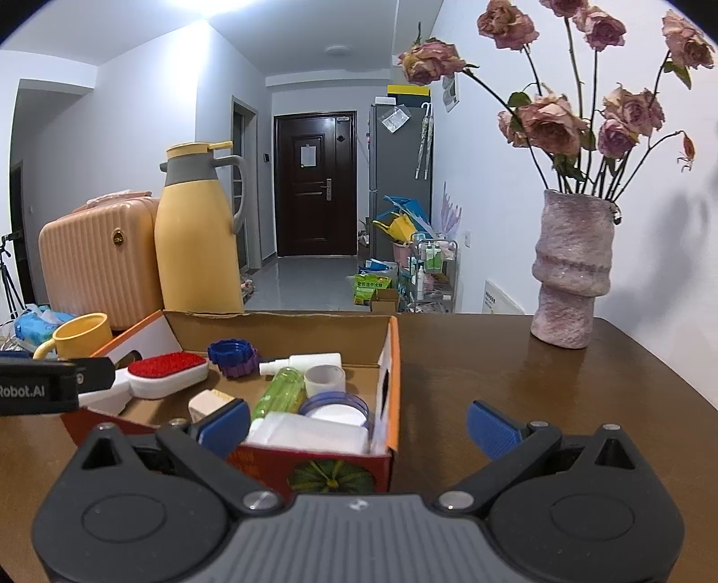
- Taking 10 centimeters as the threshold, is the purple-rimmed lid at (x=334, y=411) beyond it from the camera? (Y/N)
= Y
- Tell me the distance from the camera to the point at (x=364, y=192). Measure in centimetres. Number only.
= 425.9
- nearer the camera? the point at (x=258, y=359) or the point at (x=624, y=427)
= point at (x=624, y=427)
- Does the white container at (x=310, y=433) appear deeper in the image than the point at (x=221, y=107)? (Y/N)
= N
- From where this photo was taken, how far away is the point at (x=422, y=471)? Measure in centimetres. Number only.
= 25.7
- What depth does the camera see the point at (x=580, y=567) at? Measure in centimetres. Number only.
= 3.2
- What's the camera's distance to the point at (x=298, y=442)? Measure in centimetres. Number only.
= 22.5
